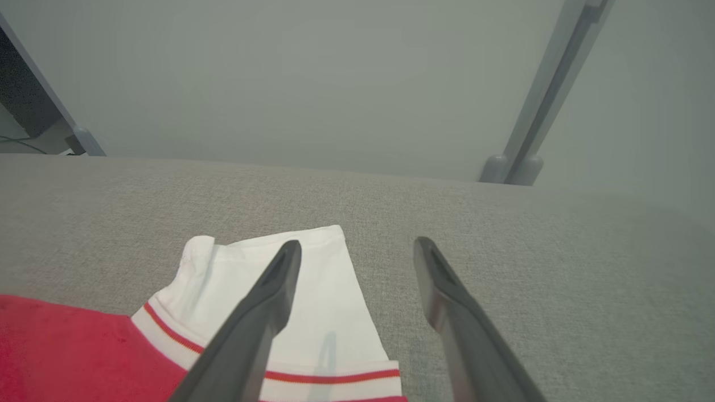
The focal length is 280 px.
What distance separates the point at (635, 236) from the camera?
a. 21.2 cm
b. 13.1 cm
a
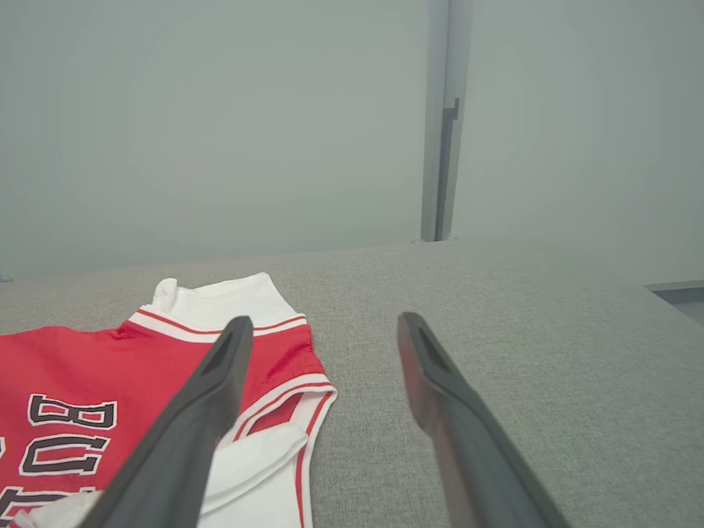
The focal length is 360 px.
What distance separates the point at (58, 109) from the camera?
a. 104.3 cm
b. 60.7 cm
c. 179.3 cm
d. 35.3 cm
b
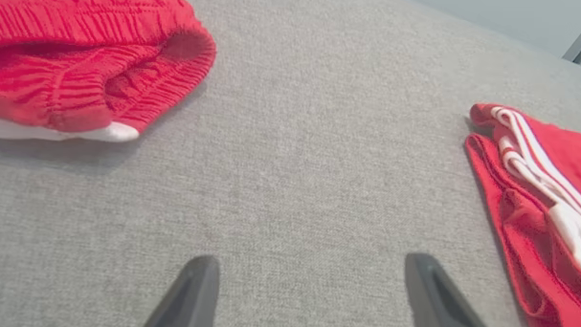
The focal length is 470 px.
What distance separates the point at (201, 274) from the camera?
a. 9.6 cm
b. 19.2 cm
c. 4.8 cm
a
